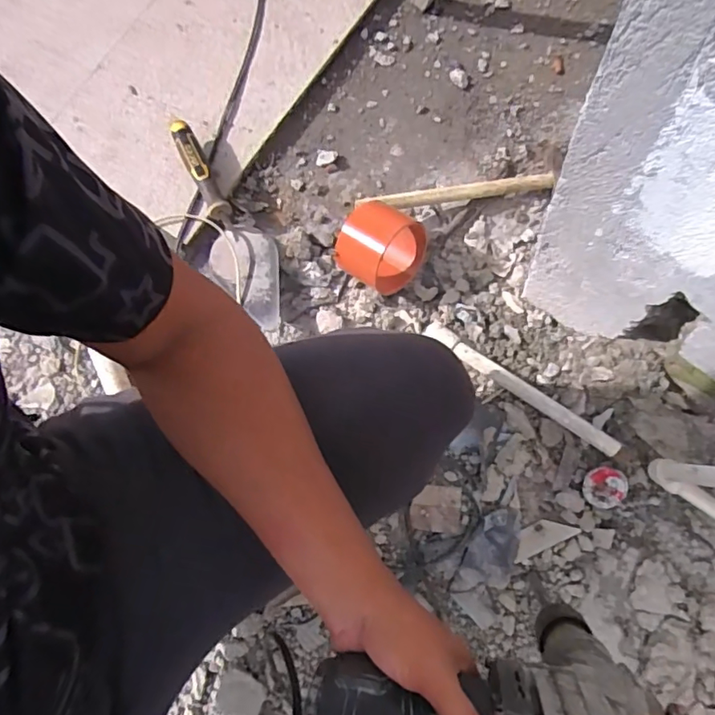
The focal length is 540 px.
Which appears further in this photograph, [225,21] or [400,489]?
[225,21]

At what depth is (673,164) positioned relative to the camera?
371 millimetres

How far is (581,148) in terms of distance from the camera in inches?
16.81

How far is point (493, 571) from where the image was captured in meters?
0.674

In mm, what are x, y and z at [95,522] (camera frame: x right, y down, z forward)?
(-187, 121, 401)

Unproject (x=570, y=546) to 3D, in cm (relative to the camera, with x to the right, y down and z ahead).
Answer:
(27.9, 24.8, 66.4)

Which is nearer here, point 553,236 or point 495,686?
point 495,686

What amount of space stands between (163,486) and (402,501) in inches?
8.66

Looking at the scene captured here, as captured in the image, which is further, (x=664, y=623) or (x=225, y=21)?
(x=225, y=21)

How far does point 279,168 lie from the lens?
86.2cm

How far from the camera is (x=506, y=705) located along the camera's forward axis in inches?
12.09

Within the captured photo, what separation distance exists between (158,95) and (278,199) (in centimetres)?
25.1

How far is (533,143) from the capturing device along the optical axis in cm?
82.3

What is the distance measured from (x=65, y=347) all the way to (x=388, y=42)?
68.7cm

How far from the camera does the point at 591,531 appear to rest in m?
0.666

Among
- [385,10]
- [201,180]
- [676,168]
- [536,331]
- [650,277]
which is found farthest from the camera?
[385,10]

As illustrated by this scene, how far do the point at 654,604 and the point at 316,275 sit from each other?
2.097ft

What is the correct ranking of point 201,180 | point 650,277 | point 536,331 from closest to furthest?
1. point 650,277
2. point 536,331
3. point 201,180

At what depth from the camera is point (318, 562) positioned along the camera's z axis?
1.203ft

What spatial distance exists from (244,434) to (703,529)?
0.597m

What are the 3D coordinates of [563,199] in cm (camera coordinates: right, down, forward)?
(19.6, -14.7, 50.2)

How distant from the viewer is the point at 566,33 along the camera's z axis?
84.6 centimetres

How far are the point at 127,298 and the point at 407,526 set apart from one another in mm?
504
